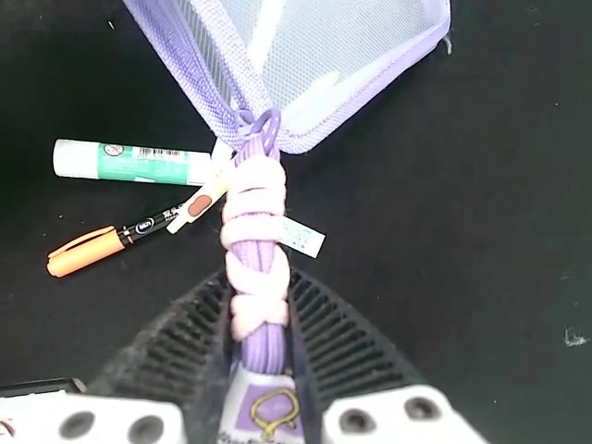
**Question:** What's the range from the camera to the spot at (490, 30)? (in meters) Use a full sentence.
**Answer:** The range from the camera to the spot at (490, 30) is 0.290 m.

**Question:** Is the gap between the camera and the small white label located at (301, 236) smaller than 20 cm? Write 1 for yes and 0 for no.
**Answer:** 0

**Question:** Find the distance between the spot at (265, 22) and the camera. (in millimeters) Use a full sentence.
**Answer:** The camera is separated from the spot at (265, 22) by 241 mm.

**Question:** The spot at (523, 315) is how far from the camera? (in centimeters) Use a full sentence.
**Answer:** In camera coordinates, the spot at (523, 315) has a depth of 32.3 cm.

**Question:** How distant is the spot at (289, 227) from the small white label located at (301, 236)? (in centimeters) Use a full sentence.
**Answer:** Measured in 3D, the distance from the small white label located at (301, 236) to the spot at (289, 227) is 1.0 cm.

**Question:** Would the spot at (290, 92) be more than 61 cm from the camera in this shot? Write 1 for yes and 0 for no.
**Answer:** 0

